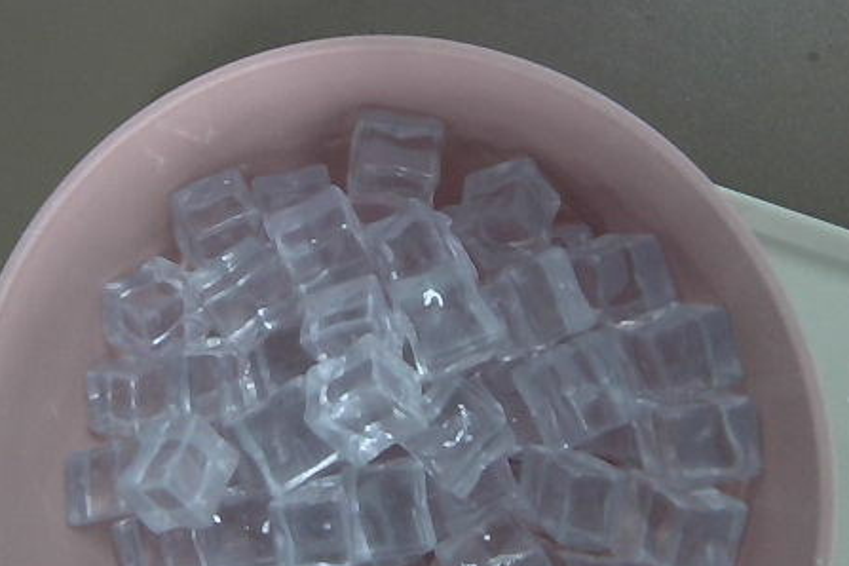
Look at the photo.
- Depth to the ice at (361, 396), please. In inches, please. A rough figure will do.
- 9 inches
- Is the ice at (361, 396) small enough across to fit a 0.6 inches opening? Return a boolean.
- False
